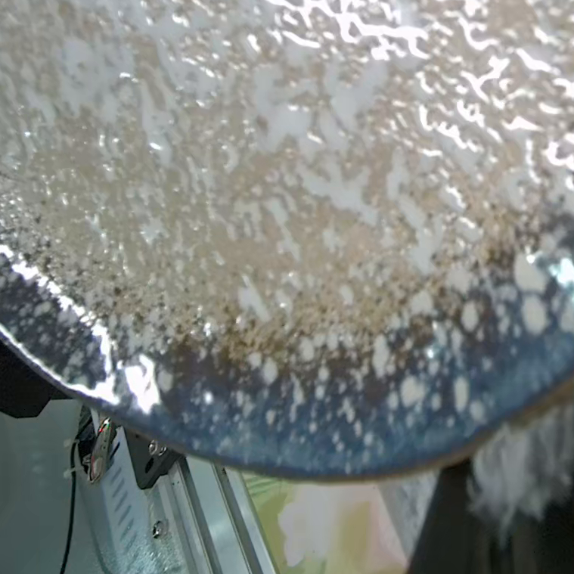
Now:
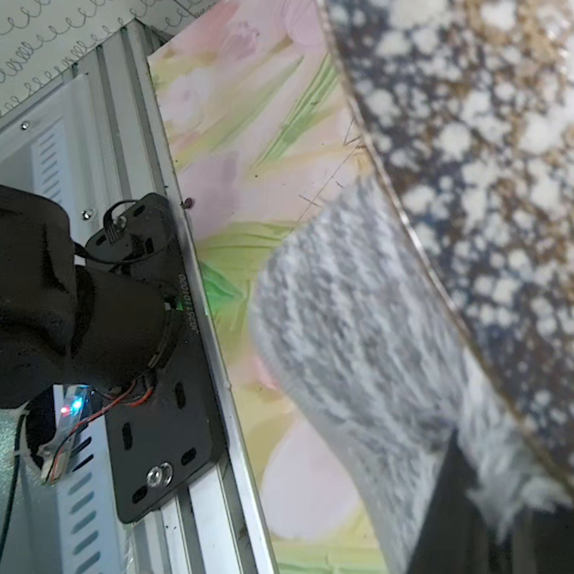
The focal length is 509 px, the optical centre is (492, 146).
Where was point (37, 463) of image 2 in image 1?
[85, 470]
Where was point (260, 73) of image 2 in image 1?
hidden
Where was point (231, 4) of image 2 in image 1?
hidden
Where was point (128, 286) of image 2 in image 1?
hidden
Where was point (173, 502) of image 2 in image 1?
[175, 466]
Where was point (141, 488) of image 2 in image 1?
[150, 460]
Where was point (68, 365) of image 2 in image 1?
hidden
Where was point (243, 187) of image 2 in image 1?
hidden
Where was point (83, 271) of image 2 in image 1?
hidden
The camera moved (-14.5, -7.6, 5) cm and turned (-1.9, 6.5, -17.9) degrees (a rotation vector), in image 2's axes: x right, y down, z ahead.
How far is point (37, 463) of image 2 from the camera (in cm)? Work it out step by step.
In image 1: (85, 470)
Lens distortion: small, but non-square pixels can throw off triangulation
Estimated depth ≈ 33.4 cm
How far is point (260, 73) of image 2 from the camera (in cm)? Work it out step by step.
In image 1: hidden, so can't triangulate
Estimated depth ≈ 43.3 cm
